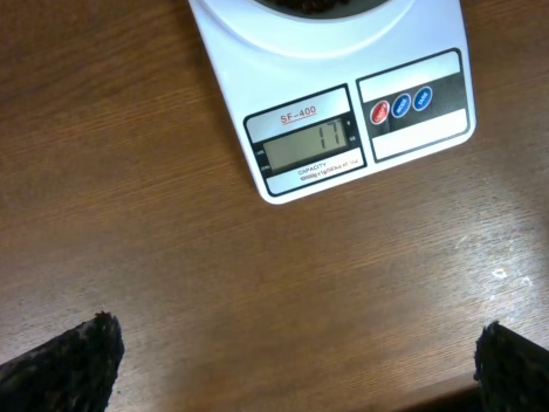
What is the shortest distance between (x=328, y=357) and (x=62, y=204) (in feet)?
0.749

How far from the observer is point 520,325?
11.86 inches

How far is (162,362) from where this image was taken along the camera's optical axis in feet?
0.996

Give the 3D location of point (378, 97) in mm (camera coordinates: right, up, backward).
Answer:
(66, 68, -234)

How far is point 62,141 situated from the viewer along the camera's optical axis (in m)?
0.260

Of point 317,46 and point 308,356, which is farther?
point 308,356

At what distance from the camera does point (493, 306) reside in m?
0.296

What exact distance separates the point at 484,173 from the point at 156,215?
239 millimetres

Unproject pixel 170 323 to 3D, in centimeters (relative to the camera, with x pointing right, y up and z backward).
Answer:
(-7.8, -8.9, -29.5)

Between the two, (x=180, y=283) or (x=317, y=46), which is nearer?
(x=317, y=46)

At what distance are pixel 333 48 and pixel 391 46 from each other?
0.037 meters

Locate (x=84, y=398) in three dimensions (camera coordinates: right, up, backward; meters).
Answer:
(-0.041, -0.042, -0.086)

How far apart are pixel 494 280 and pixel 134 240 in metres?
0.278

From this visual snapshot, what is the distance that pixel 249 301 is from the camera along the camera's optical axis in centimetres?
29.1

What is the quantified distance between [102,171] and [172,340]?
0.446 feet

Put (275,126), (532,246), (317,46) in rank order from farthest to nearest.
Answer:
(532,246)
(275,126)
(317,46)

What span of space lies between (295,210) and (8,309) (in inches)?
8.68

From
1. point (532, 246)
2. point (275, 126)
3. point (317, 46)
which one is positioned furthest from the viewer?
point (532, 246)

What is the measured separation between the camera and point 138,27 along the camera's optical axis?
9.58 inches

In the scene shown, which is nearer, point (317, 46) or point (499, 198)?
point (317, 46)

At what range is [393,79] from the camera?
9.08 inches

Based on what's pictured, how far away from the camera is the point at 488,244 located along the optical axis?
0.926 feet

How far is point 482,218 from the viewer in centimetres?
27.7
